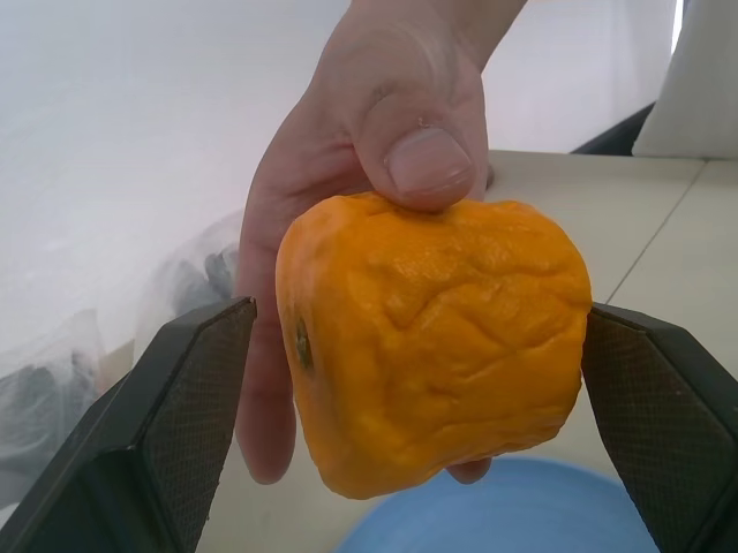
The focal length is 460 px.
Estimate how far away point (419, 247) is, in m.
0.082
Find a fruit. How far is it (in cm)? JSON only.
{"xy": [432, 351], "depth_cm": 7.5}
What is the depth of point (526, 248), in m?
0.085
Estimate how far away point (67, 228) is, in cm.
51.8
